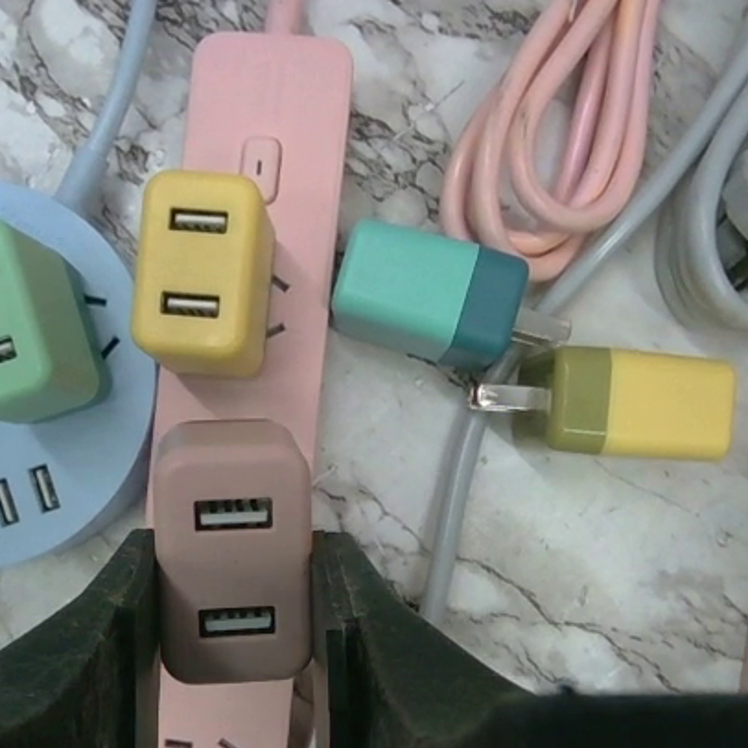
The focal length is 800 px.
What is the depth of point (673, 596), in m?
0.23
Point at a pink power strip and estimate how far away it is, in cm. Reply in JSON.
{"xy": [268, 78], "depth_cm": 21.4}
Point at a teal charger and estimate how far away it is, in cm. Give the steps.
Position in the image: (430, 290)
Edge pixels: (340, 272), (516, 320)
Apparent size = sqrt((516 - 340)^2 + (320 - 272)^2) = 182 px
Physical size: about 4.5 cm
Depth = focal length * physical size / apparent size = 800 * 4.5 / 182 = 19.8 cm
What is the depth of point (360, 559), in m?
0.12
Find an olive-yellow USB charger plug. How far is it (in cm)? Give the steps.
Position in the image: (605, 400)
Edge pixels: (472, 392), (733, 409)
Apparent size = sqrt((733 - 472)^2 + (409 - 392)^2) = 262 px
Physical size: about 6.3 cm
Depth = focal length * physical size / apparent size = 800 * 6.3 / 262 = 19.2 cm
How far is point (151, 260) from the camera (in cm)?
17.0
